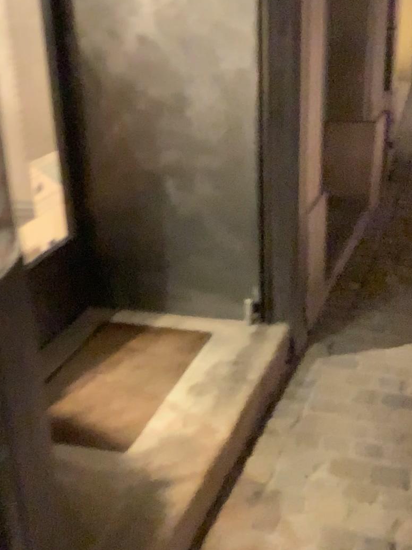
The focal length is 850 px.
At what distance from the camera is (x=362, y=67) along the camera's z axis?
13.7ft

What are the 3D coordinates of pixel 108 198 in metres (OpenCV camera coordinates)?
(-0.32, -0.25, 2.82)

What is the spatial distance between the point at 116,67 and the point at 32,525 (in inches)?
59.4

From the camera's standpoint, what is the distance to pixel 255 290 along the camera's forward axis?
9.11 ft

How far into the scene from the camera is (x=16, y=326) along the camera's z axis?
152 centimetres

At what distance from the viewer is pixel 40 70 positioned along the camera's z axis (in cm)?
270

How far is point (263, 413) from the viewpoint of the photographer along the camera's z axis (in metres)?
2.52

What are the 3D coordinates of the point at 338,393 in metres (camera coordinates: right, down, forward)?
(0.41, 0.37, 2.64)

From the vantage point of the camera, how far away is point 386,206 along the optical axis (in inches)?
178

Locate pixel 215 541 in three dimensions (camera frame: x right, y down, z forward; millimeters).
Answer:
(23, 628, 1992)

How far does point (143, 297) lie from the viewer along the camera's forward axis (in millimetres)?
2916

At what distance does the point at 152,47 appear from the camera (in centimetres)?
259

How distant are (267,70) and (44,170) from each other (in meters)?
0.80

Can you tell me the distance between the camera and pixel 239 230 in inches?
107
